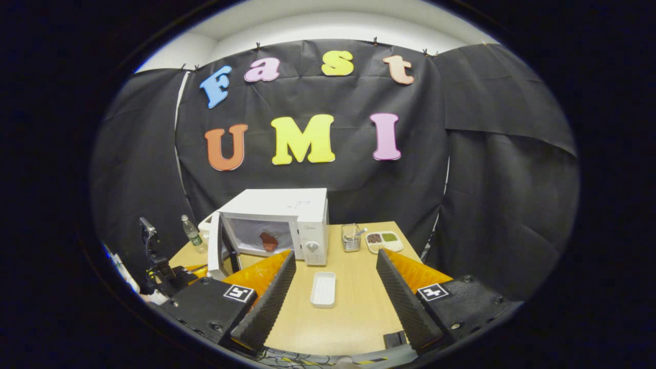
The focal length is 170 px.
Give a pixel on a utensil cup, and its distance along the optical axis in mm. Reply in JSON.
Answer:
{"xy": [351, 238], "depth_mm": 672}

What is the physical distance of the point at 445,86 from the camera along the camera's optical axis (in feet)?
2.185

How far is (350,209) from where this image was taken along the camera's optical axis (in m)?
1.006

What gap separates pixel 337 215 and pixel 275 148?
59.7 cm

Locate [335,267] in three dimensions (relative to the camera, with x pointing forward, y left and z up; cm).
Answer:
(57.4, -2.3, -35.0)

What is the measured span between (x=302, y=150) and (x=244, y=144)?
360 mm

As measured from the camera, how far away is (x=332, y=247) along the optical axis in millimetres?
707

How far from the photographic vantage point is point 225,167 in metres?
0.893

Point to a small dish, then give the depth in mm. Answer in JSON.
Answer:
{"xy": [383, 241], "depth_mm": 726}

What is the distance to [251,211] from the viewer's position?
0.545 m

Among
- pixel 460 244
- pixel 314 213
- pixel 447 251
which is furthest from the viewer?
pixel 447 251

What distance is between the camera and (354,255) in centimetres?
65.0

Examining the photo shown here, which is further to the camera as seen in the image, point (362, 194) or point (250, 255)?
point (362, 194)

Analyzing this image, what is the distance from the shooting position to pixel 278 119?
850 millimetres

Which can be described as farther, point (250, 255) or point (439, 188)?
point (439, 188)

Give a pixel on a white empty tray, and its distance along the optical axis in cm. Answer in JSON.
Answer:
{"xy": [323, 288], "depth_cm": 45.3}

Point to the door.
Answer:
(215, 251)

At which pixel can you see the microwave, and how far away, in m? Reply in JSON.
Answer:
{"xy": [287, 205], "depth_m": 0.608}

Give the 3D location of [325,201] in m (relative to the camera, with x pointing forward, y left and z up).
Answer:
(0.652, 0.020, -0.057)

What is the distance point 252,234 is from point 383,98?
1091mm

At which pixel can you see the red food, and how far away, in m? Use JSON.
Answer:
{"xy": [267, 241], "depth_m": 0.653}

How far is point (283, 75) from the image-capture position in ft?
2.439

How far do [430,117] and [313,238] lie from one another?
1.012 m
